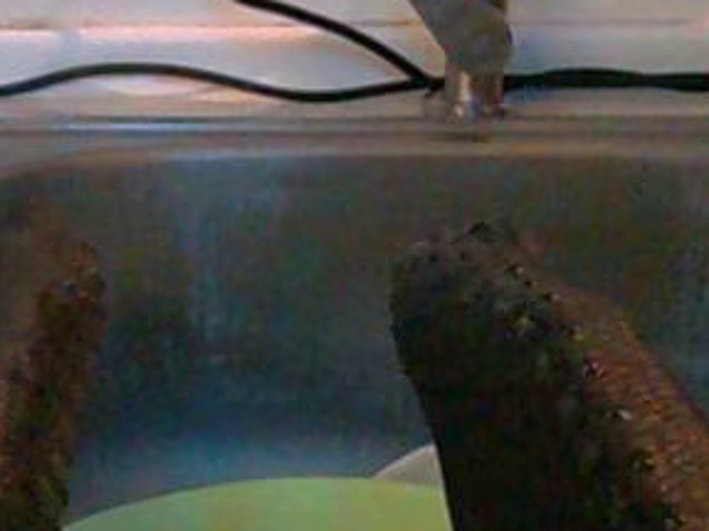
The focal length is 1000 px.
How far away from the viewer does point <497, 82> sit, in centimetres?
47.2
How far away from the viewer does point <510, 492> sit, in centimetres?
8.3
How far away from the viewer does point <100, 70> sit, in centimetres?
50.9
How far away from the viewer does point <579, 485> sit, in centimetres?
7.4
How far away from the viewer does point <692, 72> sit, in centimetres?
54.2
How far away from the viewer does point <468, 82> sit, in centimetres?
47.4
